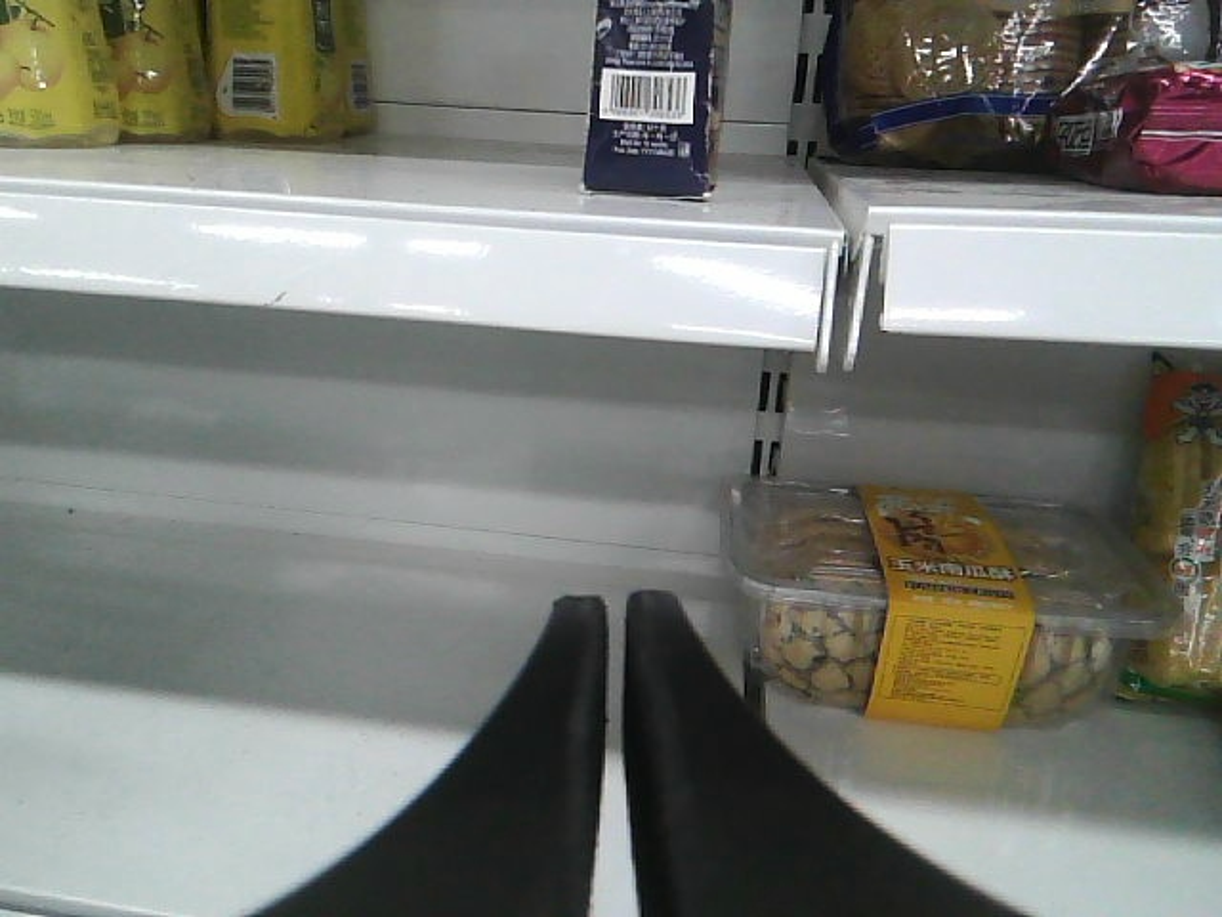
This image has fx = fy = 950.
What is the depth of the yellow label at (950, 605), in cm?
47.5
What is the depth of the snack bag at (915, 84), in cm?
45.4
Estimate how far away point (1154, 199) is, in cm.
30.6
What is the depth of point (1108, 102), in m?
0.349
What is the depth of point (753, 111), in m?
0.582
